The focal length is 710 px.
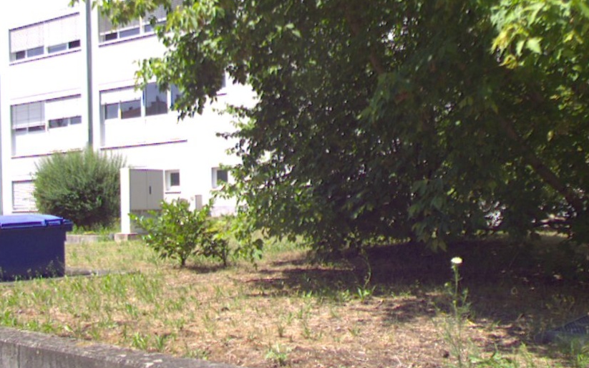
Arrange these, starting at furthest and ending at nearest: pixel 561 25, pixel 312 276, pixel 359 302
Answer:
pixel 312 276 > pixel 359 302 > pixel 561 25

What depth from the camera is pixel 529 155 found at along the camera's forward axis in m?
5.13

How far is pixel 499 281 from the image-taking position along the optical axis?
611 centimetres

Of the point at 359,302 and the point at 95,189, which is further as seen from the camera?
the point at 95,189

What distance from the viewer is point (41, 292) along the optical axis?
19.8ft

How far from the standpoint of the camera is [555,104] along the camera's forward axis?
16.1 ft

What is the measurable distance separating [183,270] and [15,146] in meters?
23.8

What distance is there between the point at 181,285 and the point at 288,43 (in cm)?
225

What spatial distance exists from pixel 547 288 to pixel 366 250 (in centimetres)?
153

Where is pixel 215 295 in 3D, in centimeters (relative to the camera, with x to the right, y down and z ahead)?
(-63, 86, 559)

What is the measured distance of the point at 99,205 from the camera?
1967 cm

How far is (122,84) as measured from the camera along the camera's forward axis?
83.9 feet

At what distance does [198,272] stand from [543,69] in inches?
170

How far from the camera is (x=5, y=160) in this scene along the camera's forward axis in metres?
29.0

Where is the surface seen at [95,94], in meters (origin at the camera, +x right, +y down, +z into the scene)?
(-7.43, -3.20, 26.28)

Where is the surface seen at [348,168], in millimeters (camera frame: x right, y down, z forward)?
(498, -131, 6681)

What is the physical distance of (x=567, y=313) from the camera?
14.3ft

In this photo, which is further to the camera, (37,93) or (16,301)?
(37,93)

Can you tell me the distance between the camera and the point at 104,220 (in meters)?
20.2

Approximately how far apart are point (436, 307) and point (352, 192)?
5.97 ft

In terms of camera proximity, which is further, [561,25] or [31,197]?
[31,197]

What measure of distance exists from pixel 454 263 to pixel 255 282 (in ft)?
8.03

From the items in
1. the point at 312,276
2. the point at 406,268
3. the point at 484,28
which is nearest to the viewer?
the point at 484,28
